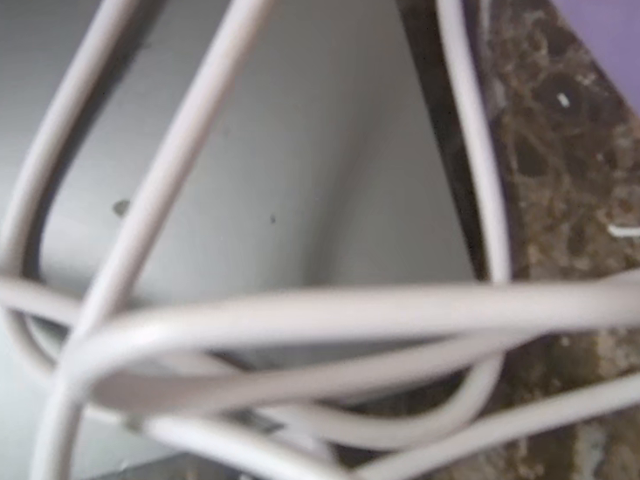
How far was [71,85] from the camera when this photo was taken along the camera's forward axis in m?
0.093

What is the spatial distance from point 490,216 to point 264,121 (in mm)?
41

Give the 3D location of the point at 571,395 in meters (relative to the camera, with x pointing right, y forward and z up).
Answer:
(0.042, 0.100, -0.024)

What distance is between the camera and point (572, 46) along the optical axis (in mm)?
104

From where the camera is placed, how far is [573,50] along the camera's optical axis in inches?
4.10

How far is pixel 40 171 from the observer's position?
9.2cm

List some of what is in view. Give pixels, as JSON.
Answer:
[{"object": "white charger cable", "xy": [471, 311]}]

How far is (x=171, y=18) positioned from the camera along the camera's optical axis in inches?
3.75

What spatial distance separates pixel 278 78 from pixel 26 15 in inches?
1.76

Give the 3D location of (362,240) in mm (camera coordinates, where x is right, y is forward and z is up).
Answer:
(7, 92, 0)

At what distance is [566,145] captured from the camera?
103mm

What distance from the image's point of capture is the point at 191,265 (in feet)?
0.305

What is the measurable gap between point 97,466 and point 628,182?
98 millimetres

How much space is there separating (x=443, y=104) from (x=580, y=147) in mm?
25

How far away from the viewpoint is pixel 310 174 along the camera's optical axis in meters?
0.093
